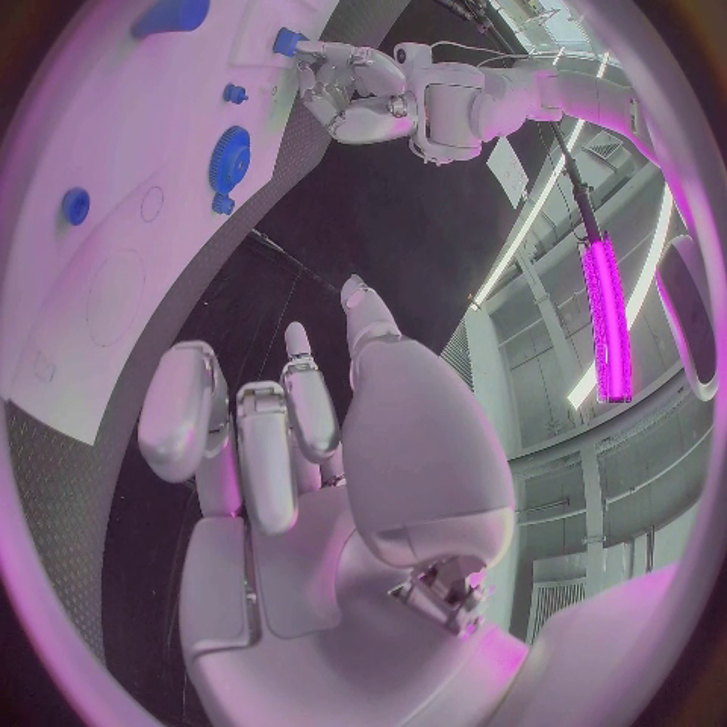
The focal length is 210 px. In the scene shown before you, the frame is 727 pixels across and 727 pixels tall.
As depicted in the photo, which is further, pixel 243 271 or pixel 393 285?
pixel 393 285

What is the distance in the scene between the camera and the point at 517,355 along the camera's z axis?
254.6cm

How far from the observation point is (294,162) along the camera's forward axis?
1.182ft

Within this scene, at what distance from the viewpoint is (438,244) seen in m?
0.954

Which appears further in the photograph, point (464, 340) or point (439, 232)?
point (464, 340)

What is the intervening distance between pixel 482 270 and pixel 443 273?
0.259m

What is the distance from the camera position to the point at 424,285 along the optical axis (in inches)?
41.96

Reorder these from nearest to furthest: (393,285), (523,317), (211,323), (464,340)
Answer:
(211,323) → (393,285) → (464,340) → (523,317)

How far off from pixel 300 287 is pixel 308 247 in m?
0.173

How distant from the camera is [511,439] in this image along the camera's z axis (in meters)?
1.968

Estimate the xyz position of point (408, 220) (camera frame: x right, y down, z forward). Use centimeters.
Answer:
(25.7, -56.6, 90.1)

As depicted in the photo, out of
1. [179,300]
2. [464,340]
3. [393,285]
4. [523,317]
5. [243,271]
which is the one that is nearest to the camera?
[179,300]

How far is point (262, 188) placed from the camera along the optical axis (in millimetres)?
282

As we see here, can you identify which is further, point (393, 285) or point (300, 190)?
point (393, 285)

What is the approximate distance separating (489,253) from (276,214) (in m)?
1.175

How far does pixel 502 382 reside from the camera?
2304 mm

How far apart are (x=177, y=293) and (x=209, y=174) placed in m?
0.112

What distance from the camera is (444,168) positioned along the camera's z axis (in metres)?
0.761

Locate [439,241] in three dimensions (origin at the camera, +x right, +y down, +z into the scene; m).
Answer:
(0.438, -0.508, 0.945)

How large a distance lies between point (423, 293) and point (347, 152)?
0.704m

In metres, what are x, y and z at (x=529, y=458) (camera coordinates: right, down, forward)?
(1.640, 0.724, 1.443)

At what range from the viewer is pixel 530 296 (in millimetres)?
2328

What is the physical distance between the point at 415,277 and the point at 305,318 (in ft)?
1.998
